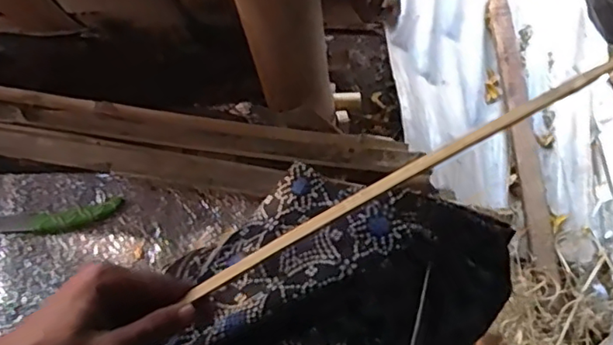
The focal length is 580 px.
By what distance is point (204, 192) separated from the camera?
0.696 meters

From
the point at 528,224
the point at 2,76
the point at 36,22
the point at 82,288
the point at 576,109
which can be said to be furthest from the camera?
the point at 576,109

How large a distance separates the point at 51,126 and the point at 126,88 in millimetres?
120

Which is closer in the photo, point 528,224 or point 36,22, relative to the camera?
point 36,22

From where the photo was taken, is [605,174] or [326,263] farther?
[605,174]

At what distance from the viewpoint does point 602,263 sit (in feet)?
3.806

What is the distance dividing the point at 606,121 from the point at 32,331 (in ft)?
4.080

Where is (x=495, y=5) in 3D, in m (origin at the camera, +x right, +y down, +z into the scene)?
(0.490, -0.429, 1.472)

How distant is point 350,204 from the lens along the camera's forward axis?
0.387m

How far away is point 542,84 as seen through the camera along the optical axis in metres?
1.408

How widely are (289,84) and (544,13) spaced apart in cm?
107.4

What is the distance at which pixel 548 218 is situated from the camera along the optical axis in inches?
47.12

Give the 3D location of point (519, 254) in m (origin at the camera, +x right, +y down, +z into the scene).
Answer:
(0.459, 0.177, 1.192)

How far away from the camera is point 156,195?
2.298 feet

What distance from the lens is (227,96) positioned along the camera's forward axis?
76.8 cm

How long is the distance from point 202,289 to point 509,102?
3.759 ft

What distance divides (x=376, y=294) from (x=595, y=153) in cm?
103.2

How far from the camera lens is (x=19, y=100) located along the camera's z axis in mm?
740

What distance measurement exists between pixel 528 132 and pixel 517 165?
0.101 meters

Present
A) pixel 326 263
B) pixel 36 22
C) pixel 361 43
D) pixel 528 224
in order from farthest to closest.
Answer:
pixel 361 43 → pixel 528 224 → pixel 36 22 → pixel 326 263

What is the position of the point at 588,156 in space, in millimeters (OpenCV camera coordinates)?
(657, -37, 1284)

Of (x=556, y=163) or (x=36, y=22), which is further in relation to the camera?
(x=556, y=163)

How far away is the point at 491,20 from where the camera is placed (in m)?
1.464
